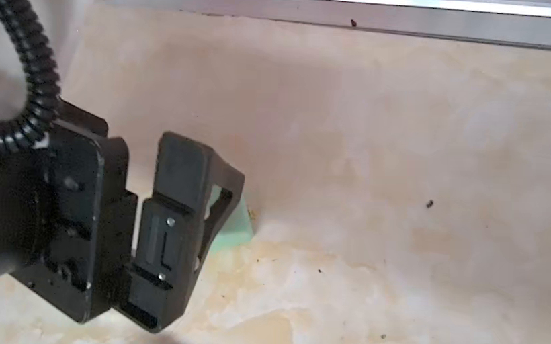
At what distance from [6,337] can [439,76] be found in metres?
0.306

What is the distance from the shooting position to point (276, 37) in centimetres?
32.6

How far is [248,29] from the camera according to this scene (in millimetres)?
332

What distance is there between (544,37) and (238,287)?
23.3 cm

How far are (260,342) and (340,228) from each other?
0.075m

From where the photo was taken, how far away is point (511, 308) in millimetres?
240

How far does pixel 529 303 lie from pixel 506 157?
7.5 cm

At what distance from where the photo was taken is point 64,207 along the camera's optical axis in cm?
14.6

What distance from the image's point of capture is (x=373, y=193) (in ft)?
0.891

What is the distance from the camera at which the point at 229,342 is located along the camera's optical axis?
24.0 centimetres

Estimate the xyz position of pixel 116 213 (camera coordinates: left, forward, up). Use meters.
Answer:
(0.055, 0.148, -0.013)

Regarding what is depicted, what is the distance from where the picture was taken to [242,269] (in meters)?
0.257

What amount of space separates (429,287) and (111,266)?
6.60 inches

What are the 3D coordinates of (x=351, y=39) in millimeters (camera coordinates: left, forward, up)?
(-46, 320, 79)

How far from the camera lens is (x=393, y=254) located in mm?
256

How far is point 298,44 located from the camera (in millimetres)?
323

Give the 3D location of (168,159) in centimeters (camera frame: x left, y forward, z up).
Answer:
(3.8, 15.7, 0.4)
